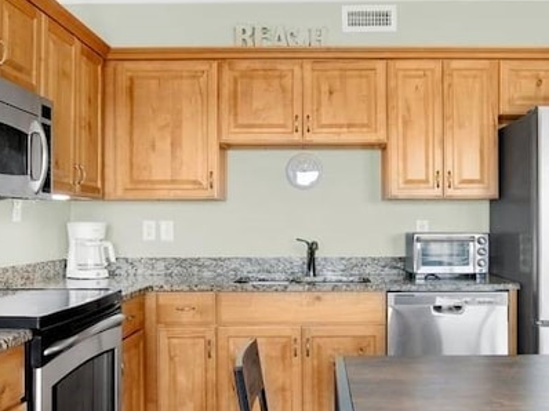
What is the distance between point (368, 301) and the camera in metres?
3.21

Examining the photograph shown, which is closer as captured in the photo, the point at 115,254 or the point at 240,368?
the point at 240,368

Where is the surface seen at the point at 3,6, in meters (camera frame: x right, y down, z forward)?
(-1.06, -0.78, 2.52)

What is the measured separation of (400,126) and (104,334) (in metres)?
2.00

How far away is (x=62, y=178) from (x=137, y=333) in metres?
0.84

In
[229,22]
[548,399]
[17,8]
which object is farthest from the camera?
[229,22]

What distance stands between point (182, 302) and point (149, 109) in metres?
1.13

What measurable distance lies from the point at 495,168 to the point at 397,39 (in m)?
1.00

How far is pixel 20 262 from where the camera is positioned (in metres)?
3.22

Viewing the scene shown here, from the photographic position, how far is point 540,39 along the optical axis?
12.2 ft

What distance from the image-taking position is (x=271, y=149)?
3838 mm

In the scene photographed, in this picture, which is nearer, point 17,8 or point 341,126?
point 17,8

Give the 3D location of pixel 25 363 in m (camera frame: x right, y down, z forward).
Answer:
(-0.75, 0.48, 1.90)

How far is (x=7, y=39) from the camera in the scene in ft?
8.33

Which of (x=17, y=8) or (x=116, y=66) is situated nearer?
(x=17, y=8)

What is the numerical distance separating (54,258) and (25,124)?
1319mm

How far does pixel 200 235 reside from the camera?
12.7ft

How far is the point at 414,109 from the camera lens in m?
3.52

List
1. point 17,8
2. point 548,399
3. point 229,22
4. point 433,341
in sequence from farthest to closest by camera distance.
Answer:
1. point 229,22
2. point 433,341
3. point 17,8
4. point 548,399

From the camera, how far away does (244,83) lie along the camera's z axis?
3578 mm

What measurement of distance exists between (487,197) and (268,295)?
4.57ft

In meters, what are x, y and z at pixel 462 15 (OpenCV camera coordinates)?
(1.16, -1.16, 3.76)

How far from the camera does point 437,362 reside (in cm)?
190
